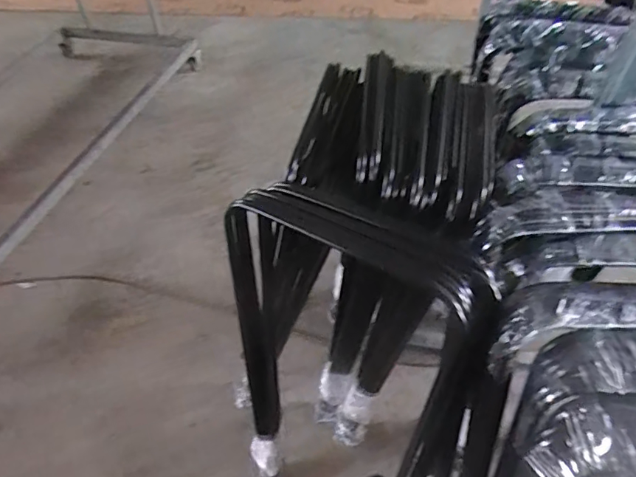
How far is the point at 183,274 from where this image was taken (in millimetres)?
1512

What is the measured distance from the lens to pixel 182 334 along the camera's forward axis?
1.435 m

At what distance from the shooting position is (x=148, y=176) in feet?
5.844

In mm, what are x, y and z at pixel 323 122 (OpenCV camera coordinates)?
(8, -169, 701)

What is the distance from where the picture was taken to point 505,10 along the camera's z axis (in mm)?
908

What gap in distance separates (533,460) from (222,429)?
3.159 feet

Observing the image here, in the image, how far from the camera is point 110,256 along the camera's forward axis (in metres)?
1.530

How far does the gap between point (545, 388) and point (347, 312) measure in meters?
0.425

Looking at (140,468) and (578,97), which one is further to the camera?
(140,468)

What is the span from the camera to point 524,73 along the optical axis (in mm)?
776

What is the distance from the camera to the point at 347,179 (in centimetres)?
66.3

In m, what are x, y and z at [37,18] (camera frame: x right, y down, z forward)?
(-1.230, -0.965, 2.112)

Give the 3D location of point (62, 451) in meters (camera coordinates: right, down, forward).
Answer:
(-0.662, 0.551, 1.245)

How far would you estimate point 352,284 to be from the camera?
2.537 feet

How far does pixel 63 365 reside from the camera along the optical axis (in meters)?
1.408

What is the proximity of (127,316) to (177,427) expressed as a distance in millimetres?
392

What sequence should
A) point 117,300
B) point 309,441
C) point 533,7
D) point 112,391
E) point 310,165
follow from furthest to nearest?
point 117,300
point 112,391
point 309,441
point 533,7
point 310,165

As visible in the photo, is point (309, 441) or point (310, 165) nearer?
point (310, 165)

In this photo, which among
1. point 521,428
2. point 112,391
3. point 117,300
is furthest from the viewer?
point 117,300

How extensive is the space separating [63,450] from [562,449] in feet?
4.130

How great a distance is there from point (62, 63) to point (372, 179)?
2159 mm

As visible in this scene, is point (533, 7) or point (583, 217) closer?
point (583, 217)

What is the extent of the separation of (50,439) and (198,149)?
114.4 cm
